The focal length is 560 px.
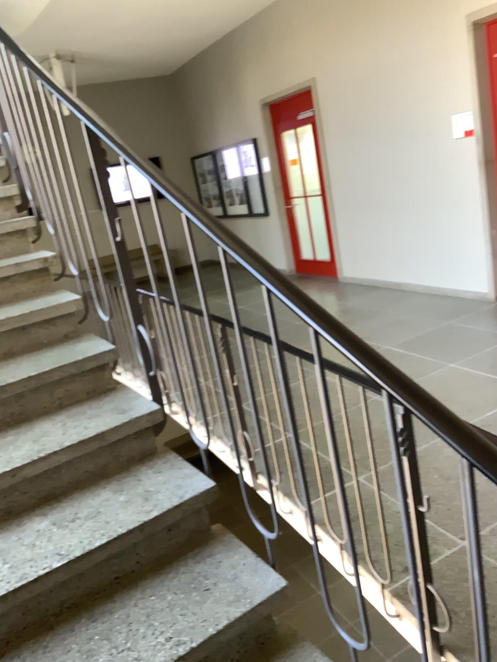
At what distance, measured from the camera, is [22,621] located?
1385 mm

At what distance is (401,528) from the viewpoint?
6.09ft

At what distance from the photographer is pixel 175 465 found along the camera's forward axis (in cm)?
175

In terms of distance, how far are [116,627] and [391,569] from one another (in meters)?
1.05

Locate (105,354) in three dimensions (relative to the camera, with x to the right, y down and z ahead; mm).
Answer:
(-523, 85, 2041)

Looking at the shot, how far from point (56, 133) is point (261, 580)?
160 centimetres

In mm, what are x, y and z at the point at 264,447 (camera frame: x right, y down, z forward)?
(89, 668, 3198)

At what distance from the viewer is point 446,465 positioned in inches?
104

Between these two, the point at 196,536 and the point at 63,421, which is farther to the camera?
the point at 63,421

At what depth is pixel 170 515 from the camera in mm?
1538

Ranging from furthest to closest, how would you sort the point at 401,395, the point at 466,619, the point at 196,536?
1. the point at 466,619
2. the point at 196,536
3. the point at 401,395

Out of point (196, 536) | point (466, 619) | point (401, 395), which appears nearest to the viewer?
point (401, 395)

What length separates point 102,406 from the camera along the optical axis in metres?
1.93

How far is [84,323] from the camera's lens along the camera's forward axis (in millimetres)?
2268

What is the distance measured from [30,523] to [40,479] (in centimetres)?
14

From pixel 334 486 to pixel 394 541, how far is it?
0.98 ft

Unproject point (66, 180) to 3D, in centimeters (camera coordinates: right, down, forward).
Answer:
(-65, -54, 200)

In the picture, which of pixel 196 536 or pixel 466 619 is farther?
pixel 466 619

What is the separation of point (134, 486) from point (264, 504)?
61.1 inches

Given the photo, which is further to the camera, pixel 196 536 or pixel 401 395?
pixel 196 536

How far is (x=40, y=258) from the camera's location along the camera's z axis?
2484 millimetres

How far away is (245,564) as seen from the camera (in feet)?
4.81

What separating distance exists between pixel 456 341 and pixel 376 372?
362 centimetres
